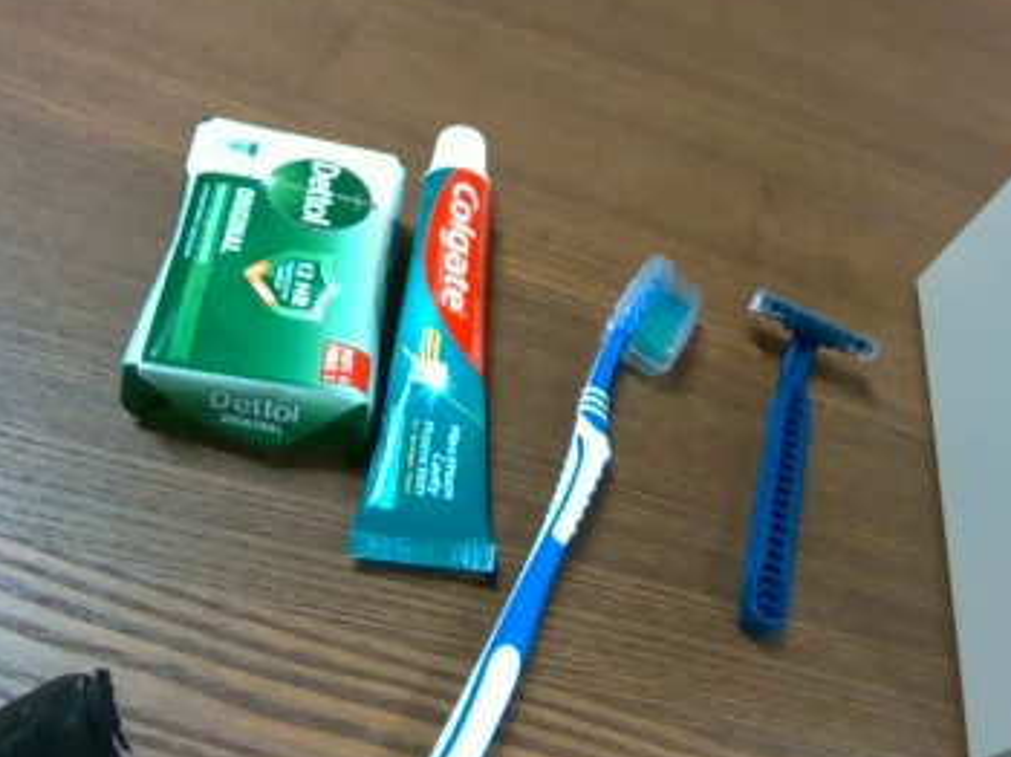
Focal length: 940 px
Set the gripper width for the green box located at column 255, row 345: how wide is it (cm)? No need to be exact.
5
